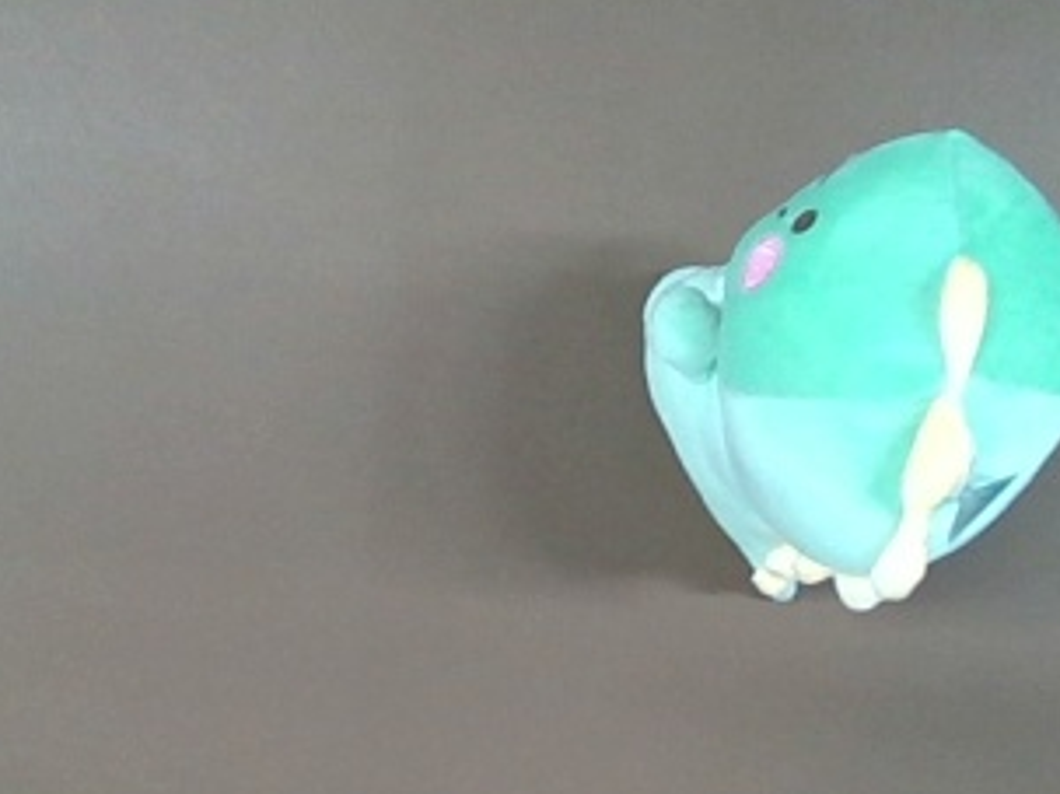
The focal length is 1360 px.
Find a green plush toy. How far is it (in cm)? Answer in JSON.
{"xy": [869, 383], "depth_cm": 36.5}
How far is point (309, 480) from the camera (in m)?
0.561
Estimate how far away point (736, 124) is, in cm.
52.5
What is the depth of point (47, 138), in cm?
54.6
